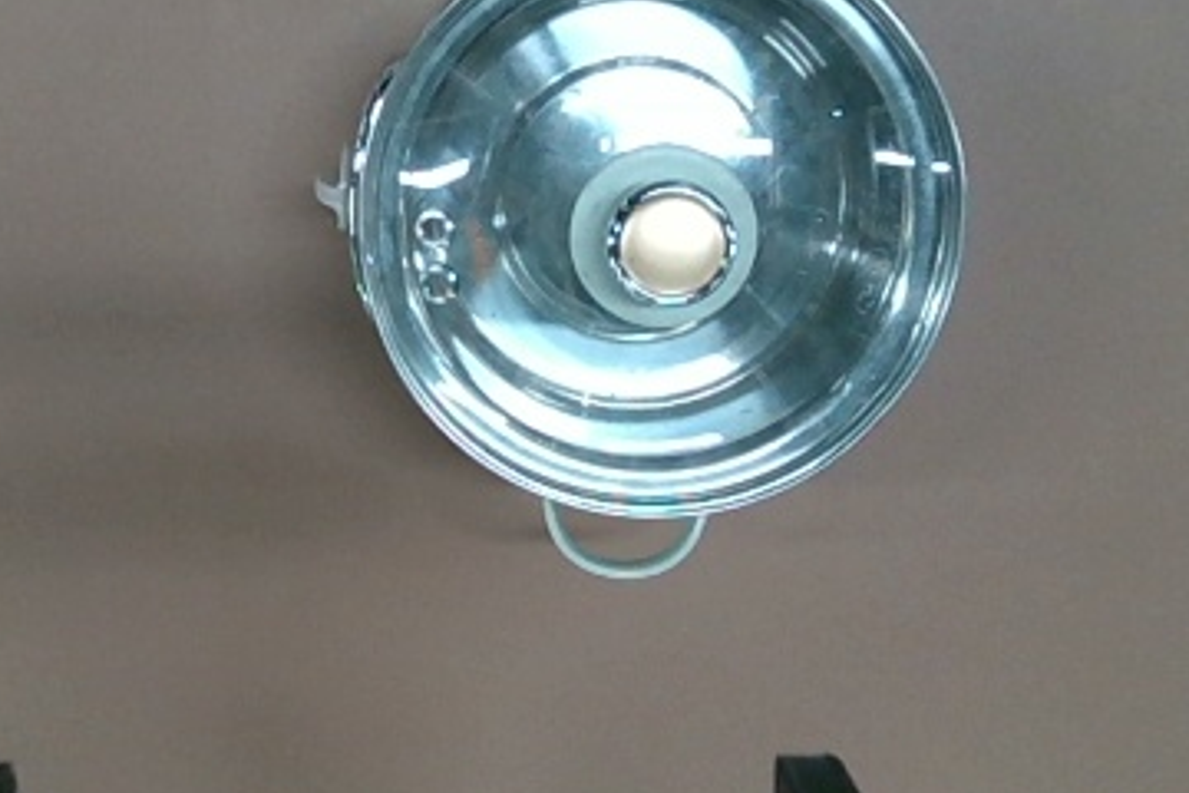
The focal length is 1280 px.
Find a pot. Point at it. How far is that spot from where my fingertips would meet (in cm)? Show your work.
Where the fingertips would meet: at (399, 781), depth ≈ 16.4 cm
Pot: at (642, 196), depth ≈ 46.1 cm
Ahead = object depth − fingertip depth = 46.1 − 16.4 = 29.7 cm
Right of the fingertips ≈ 6.8 cm
Down from the fingertips ≈ -10.3 cm
Distance = √(ahead² + right² + down²) = √(29.7² + 6.8² + (-10.3)²) = 32.2 cm
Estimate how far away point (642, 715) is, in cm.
68.7
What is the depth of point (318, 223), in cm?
64.4
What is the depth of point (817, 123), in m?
0.56
